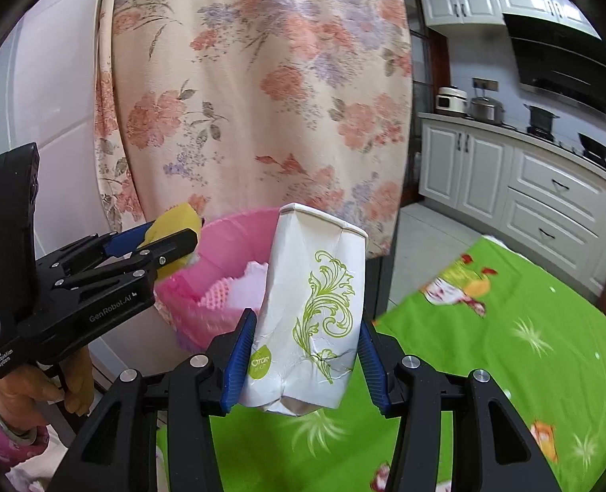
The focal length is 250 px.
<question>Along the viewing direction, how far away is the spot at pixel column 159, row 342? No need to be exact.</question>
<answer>0.45 metres.</answer>
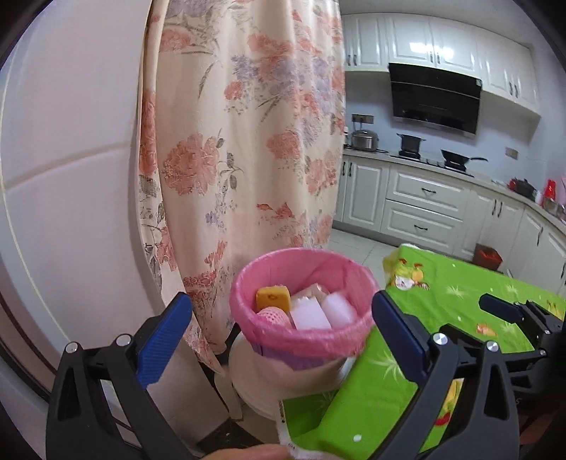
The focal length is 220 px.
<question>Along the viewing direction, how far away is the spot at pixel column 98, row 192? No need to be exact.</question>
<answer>0.19 metres.</answer>
